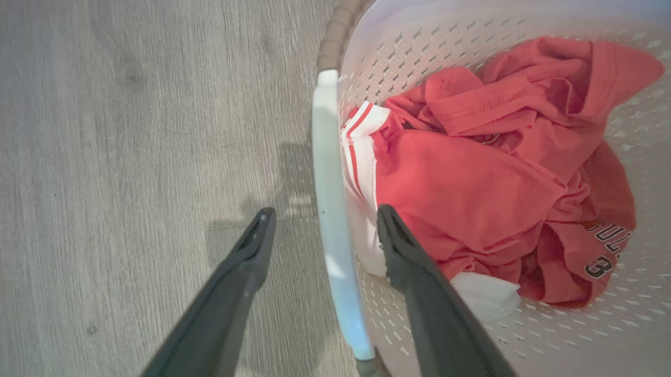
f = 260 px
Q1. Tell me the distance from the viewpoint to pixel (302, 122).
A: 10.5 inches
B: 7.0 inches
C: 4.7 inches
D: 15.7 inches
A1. A: 10.5 inches

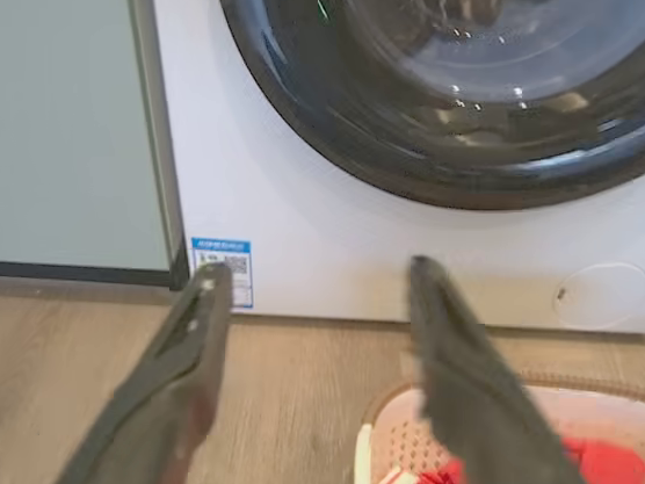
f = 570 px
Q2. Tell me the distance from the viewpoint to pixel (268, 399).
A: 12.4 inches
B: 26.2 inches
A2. B: 26.2 inches

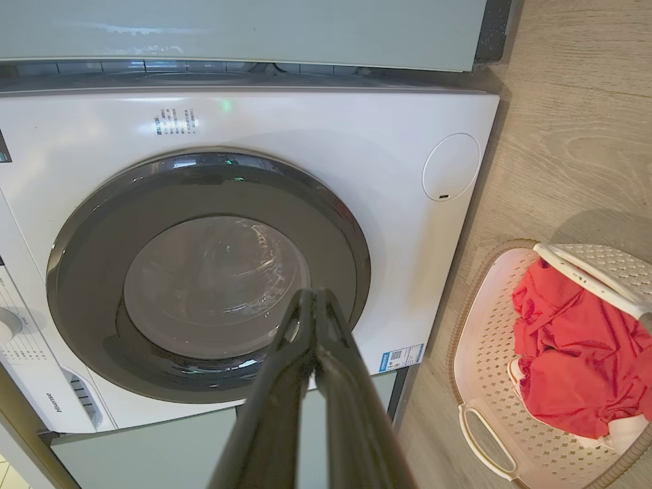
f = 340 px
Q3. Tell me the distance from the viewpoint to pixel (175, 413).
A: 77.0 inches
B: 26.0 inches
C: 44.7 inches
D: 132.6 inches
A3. B: 26.0 inches

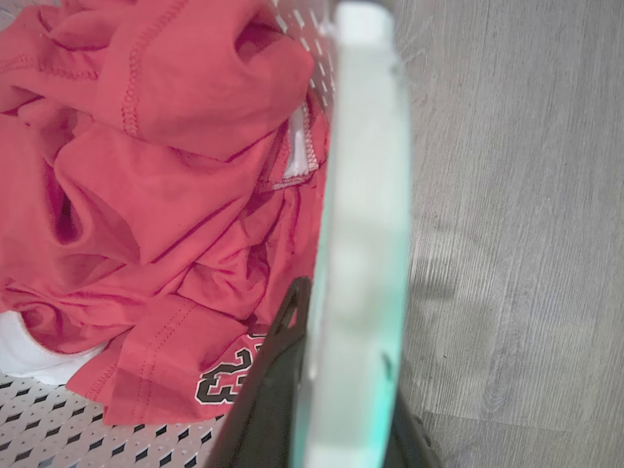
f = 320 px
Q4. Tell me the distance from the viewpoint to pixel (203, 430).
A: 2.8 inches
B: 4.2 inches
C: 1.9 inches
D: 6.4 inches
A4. D: 6.4 inches

